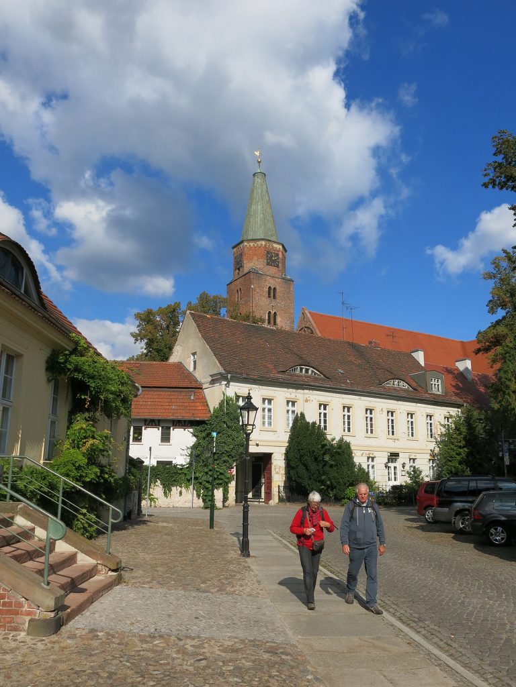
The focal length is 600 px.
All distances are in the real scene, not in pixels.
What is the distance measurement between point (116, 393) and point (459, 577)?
8.90m

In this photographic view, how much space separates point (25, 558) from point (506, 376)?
20764 millimetres

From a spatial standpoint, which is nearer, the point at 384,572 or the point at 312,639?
the point at 312,639

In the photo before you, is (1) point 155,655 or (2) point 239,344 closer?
(1) point 155,655

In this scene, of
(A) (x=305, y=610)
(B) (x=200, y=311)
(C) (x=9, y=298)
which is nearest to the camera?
(A) (x=305, y=610)

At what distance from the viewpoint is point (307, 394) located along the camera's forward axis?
3650cm

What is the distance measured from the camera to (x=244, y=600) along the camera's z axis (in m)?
8.72

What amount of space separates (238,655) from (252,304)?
6550cm

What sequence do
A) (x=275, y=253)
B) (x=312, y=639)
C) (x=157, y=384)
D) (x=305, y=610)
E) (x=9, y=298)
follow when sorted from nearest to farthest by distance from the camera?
(x=312, y=639)
(x=305, y=610)
(x=9, y=298)
(x=157, y=384)
(x=275, y=253)

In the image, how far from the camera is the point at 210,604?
27.2 feet

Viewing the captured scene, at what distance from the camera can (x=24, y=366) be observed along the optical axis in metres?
12.0

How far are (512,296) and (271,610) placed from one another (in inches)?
1089

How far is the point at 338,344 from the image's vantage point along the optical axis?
43.8 m

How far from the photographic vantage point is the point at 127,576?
9.98 metres

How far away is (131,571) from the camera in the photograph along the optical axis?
1045cm

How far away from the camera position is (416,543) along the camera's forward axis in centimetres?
1688

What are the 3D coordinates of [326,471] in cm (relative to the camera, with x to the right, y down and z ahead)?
(373, 703, 3259)

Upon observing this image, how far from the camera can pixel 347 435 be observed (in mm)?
37562

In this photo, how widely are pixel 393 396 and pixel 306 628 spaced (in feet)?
112

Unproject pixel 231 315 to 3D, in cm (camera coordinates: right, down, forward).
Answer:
(-239, -251, 5366)

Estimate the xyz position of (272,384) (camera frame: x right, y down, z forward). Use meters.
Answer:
(0.85, 2.39, 35.09)

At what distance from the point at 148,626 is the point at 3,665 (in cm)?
190

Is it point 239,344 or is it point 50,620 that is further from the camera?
point 239,344
